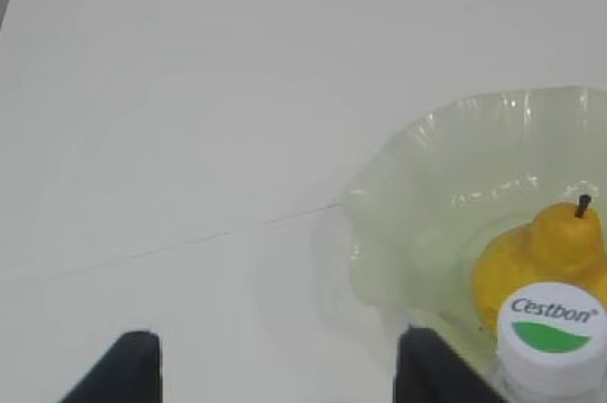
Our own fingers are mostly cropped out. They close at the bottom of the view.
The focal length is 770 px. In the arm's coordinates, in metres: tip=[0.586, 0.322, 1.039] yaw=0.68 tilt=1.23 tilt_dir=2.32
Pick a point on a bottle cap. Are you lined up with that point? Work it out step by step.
Bottle cap: at (553, 330)
Spot straight below the gripper: below the image
Gap right in the image ≈ 0.065 m
Gap up in the image ≈ 0.072 m
Image right, in the arm's axes = (cos(yaw), sin(yaw)) = (cos(0.68), sin(0.68)) = (0.778, 0.629)
Image up, in the arm's axes = (-sin(yaw), cos(yaw)) = (-0.629, 0.778)
Move = gap right × image right + gap up × image up = 0.065 × (0.778, 0.629) + 0.072 × (-0.629, 0.778) = (0.005, 0.097) m
New position = tip + move = (0.586, 0.322) + (0.005, 0.097) = (0.591, 0.419) m
Length of the move = √(0.005² + 0.097²) = 0.097 m
Lined up (within 0.02 m)? 0.097 ≥ 0.02, so no
